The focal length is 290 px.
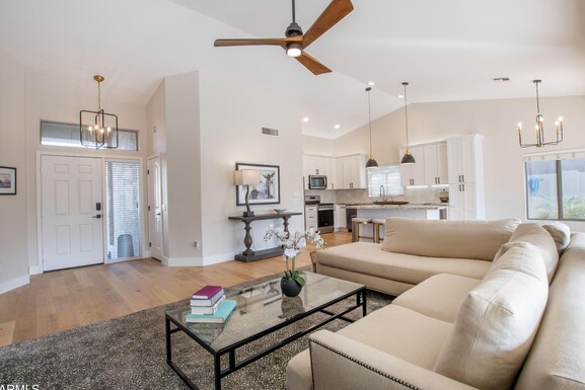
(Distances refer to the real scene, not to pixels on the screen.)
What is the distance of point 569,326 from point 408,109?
7834 millimetres

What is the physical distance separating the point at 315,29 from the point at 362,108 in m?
5.82

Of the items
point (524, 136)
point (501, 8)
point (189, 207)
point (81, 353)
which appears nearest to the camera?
point (81, 353)

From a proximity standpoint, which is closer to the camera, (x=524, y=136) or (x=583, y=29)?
(x=583, y=29)

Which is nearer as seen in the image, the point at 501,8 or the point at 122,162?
the point at 501,8

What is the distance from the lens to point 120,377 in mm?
1921

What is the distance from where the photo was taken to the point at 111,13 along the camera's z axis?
11.6ft

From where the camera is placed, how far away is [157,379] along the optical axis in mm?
1892

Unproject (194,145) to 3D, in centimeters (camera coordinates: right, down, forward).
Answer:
(-166, -84, 489)

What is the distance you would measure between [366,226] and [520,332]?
5.63m

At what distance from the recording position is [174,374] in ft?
6.38

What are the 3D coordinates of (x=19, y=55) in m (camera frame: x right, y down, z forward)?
(-3.77, -1.94, 3.99)

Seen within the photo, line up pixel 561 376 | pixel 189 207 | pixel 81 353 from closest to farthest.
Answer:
pixel 561 376 < pixel 81 353 < pixel 189 207

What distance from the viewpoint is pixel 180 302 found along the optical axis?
325 cm

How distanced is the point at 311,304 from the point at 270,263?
2.85 m

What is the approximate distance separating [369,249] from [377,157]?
5761 mm

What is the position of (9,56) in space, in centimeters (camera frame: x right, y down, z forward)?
(-384, -189, 392)

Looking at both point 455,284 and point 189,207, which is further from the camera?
point 189,207

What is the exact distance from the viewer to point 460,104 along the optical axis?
696 centimetres

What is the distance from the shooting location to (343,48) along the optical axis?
14.2 ft

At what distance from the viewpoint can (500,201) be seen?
651cm

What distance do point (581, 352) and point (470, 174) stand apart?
6.74 meters

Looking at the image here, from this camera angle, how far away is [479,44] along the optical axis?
362 cm
